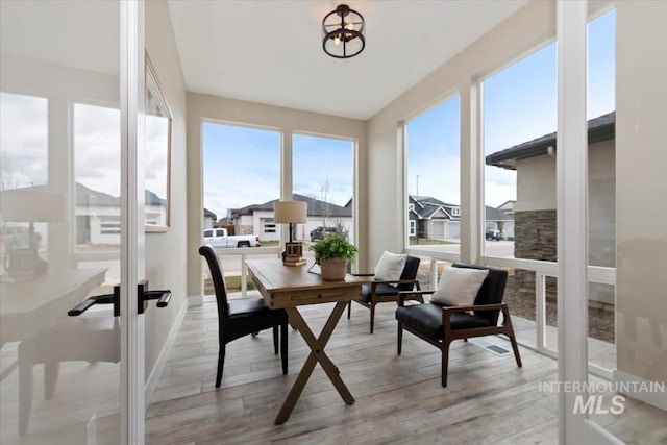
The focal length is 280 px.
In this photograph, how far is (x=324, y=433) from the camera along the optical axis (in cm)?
163

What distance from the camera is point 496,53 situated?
9.48 feet

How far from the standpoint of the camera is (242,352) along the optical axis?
2.66 meters

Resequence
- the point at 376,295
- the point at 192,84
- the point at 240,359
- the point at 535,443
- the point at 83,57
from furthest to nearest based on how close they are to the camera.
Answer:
the point at 192,84
the point at 376,295
the point at 240,359
the point at 535,443
the point at 83,57

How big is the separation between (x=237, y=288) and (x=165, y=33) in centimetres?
346

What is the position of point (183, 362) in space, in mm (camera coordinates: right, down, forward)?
(-1317, 1230, 2482)

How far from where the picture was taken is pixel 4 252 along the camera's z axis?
1.80 ft

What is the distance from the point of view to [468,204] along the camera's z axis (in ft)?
10.5

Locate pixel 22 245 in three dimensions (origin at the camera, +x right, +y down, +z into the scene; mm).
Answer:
(-654, 48, 592)

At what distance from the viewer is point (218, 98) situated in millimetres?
4375

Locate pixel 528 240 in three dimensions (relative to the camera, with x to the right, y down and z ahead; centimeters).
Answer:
(190, 17, 274)

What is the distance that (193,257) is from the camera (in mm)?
4281

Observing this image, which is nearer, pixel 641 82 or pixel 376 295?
pixel 641 82

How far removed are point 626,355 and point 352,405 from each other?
158 centimetres

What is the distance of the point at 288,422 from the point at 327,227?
139 inches

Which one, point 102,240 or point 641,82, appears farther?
point 641,82

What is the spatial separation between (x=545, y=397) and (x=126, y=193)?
2.74 metres

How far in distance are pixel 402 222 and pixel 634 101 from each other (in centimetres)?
317

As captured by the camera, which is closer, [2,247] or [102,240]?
[2,247]

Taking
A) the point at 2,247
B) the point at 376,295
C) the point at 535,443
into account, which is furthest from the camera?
the point at 376,295

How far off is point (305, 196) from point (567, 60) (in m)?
4.05

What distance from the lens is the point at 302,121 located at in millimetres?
4867

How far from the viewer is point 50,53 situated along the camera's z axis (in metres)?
0.68
